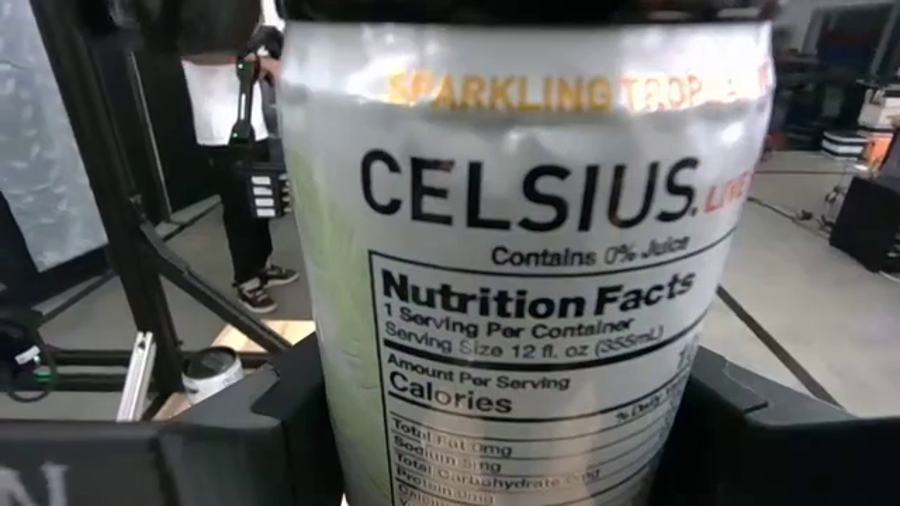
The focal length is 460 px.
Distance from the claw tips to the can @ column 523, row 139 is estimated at 7.3 centimeters.
